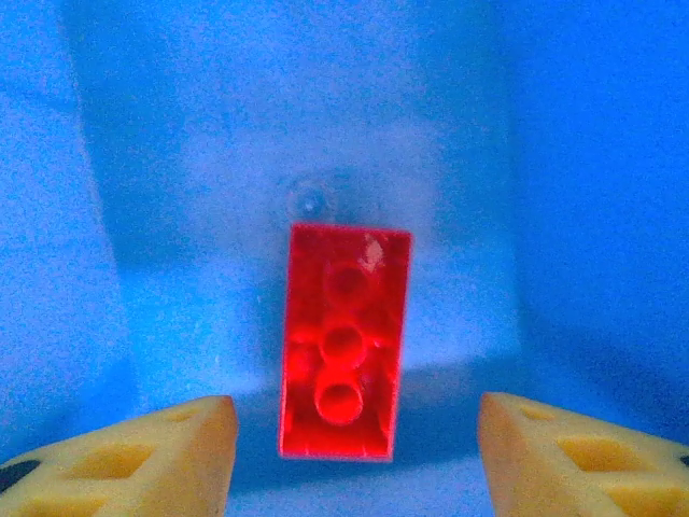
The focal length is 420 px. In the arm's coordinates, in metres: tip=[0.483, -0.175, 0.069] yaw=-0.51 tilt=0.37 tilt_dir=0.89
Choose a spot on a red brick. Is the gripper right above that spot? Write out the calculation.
Red brick: at (345, 339)
Where the gripper would land: (349, 375)
Error right in the picture ≈ -0.001 m
Error up in the picture ≈ 0.011 m
Picture right, in the arm's axes = (cos(yaw), sin(yaw)) = (cos(-0.51), sin(-0.51)) = (0.873, -0.488)
Picture up, in the arm's axes = (-sin(yaw), cos(yaw)) = (0.488, 0.873)
Move = error right × picture right + error up × picture up = -0.001 × (0.873, -0.488) + 0.011 × (0.488, 0.873) = (0.004, 0.010) m
Target = tip + move = (0.483, -0.175) + (0.004, 0.010) = (0.487, -0.165) m
Length of the move = √(0.004² + 0.010²) = 0.011 m
Lined up (within 0.02 m)? 0.011 < 0.02, so yes
